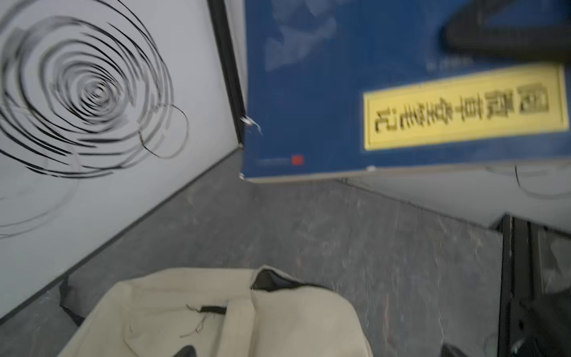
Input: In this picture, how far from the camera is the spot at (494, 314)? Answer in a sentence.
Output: Seen from the camera, the spot at (494, 314) lies at a depth of 37.2 cm.
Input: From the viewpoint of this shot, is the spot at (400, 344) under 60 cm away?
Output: Yes.
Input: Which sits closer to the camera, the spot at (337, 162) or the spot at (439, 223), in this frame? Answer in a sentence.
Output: In the comparison between the spot at (337, 162) and the spot at (439, 223), the closer to the camera is the spot at (337, 162).
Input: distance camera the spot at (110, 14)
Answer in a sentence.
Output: The spot at (110, 14) appears at a camera distance of 55.9 cm.
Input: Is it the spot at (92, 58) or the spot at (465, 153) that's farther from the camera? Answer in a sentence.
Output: Comparing the spot at (465, 153) and the spot at (92, 58), the more distant object is the spot at (92, 58).
